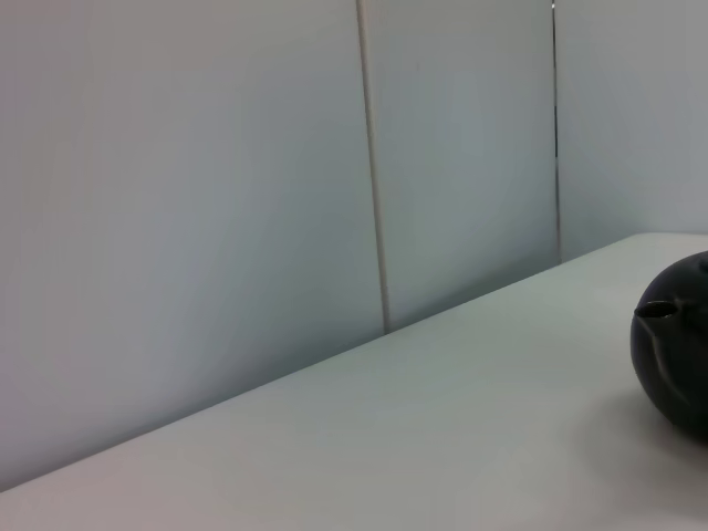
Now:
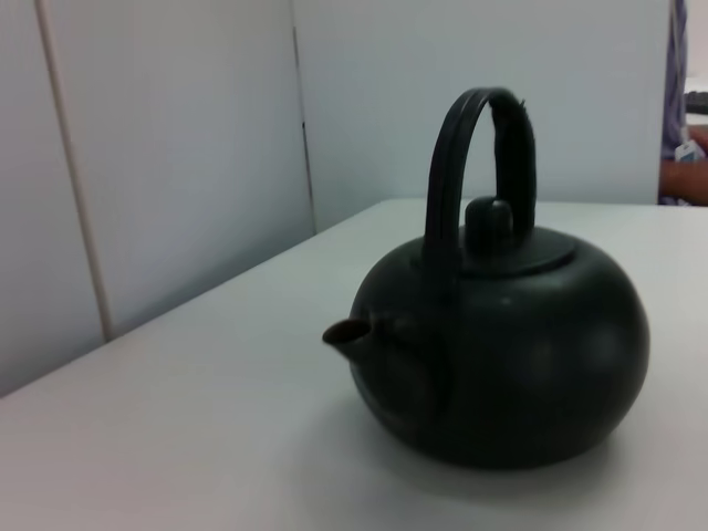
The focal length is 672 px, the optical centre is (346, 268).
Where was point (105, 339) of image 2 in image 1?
[385, 331]
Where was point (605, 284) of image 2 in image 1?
out of view
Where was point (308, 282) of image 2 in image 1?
[565, 301]
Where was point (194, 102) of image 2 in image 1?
[467, 135]
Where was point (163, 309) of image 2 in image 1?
[428, 314]
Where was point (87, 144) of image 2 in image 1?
[387, 167]
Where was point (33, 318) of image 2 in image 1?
[338, 305]
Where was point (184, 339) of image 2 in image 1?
[455, 336]
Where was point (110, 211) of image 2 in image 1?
[397, 224]
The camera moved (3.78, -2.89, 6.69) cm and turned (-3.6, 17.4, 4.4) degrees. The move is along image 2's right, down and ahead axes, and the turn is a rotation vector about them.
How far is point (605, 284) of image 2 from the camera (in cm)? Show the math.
In image 1: out of view, so can't triangulate
Depth by eye ≈ 27.4 cm
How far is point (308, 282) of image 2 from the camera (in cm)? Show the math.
In image 1: (565, 301)
Lens distortion: small
Without the rotation = (565, 301) rotated by (3.6, -17.4, -4.4) degrees = (354, 249)
Parallax in x = 354 - 308 = 46 px
Pixels from centre = 354 - 346 = 8 px
Depth = (focal length · move right - pixels from centre · move ahead) / parallax = (672 · 3.78 - 8 · 6.69) / 46 = (2540.16 - 53.52) / 46 = 2486.64 / 46 = 54.1 cm
